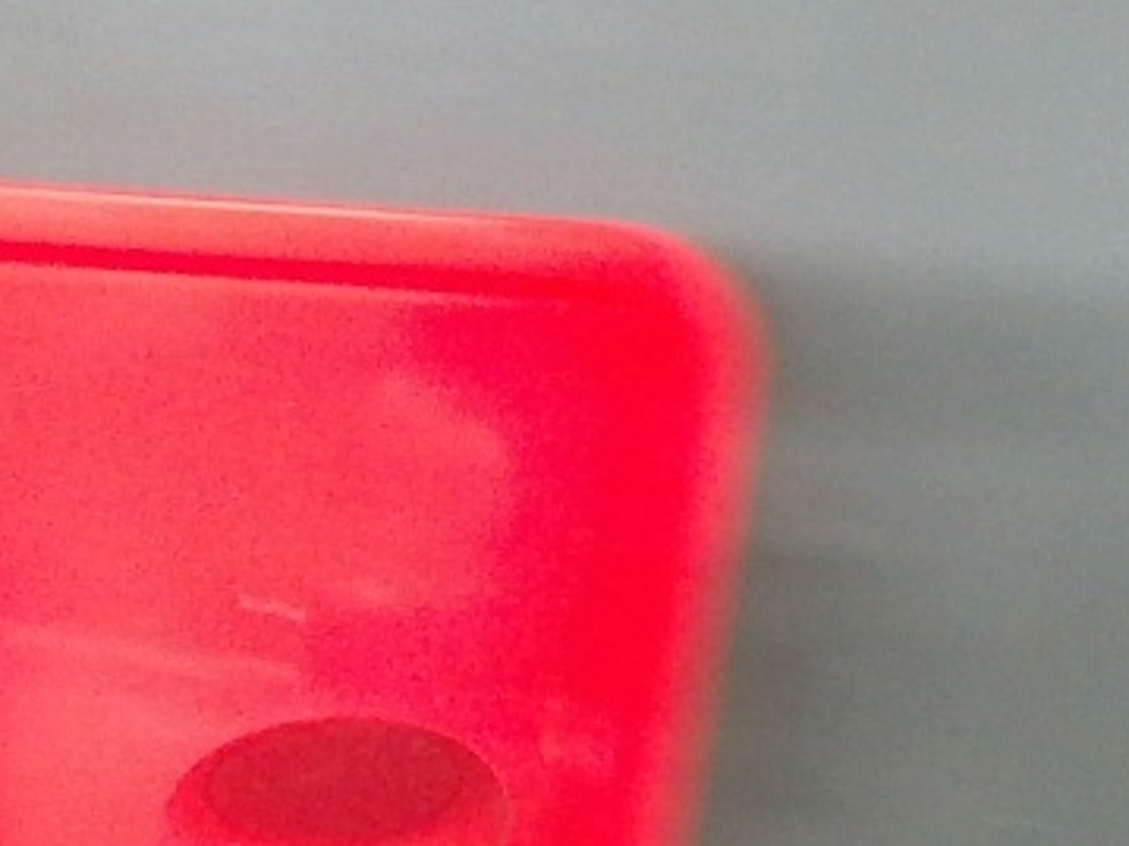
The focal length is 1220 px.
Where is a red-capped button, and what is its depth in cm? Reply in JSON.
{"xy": [316, 822], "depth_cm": 13.4}
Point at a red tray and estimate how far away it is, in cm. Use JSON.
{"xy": [92, 485], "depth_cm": 35.0}
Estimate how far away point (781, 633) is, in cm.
35.5
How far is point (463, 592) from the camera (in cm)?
35.5
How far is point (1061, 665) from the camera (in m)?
0.353
